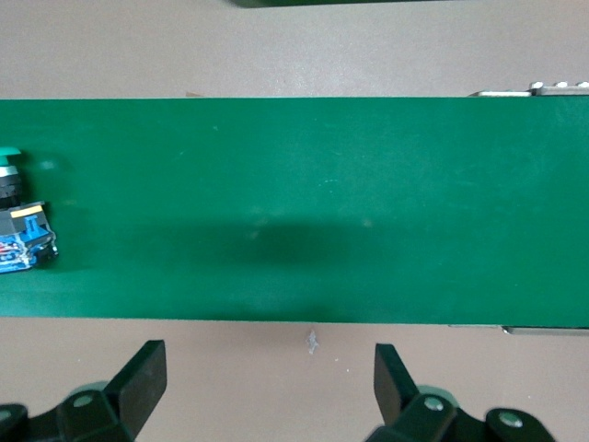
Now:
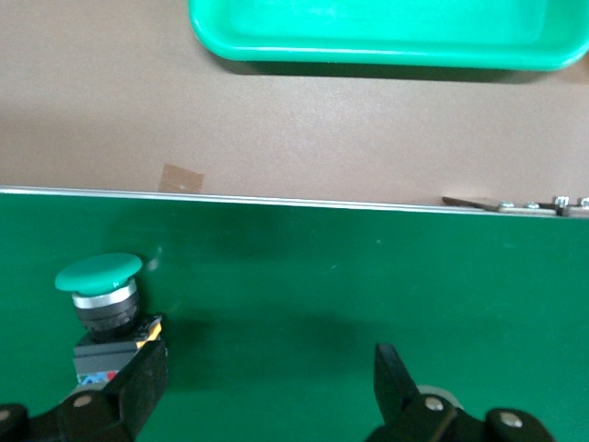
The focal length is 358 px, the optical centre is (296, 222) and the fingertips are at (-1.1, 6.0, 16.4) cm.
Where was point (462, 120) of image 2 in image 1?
[450, 35]
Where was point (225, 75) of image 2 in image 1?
[235, 10]
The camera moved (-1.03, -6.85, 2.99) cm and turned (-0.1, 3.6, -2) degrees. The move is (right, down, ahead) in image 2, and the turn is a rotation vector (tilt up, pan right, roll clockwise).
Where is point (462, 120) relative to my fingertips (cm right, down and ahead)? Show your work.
Match in image 1: (450, 35)
Lens distortion: small
Corrected for the turn = (450, 35) rotated by (0.1, -3.6, 2) degrees = (430, 44)
Disparity in y = 44 − 120 = -76 px
Pixels from centre = 44 − 222 = -178 px
Depth = (focal length × move down − pixels from centre × move ahead) / disparity = (358 × (-6.85) − (-178) × 2.99) / (-76) = (-2452.3 − (-532.22)) / (-76) = -1920.08 / (-76) = 25.3 cm
Right of the camera = (x − centre x) × depth / focal length = (462 − 296) × 25.3 / 358 = 11.7 cm
Down from the camera = (y − centre y) × depth / focal length = (120 − 222) × 25.3 / 358 = -7.2 cm
Offset = (right, down, depth) − fingertips = (11.7, -7.2, 25.3) − (-1.1, 6.0, 16.4) = (12.8, -13.2, 8.9) cm
Is that point where the fingertips would close? no
